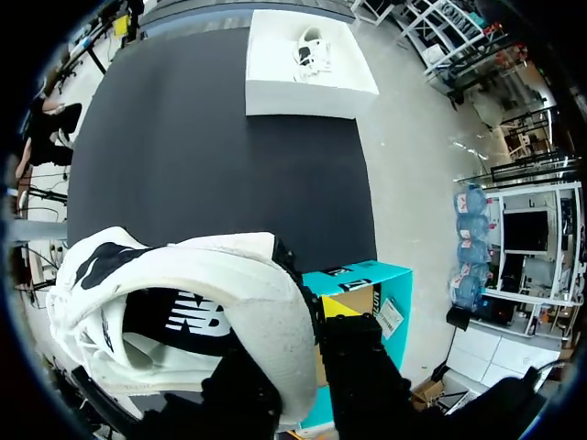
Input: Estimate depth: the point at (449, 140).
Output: Around 182.9cm
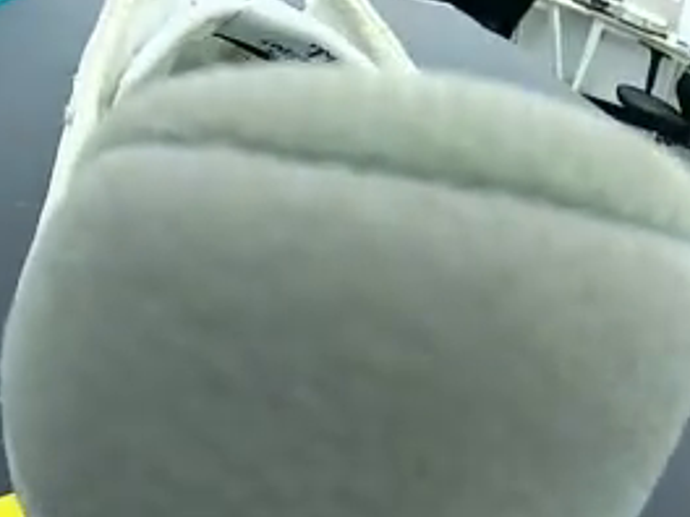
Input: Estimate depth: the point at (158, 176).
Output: Around 4.1cm
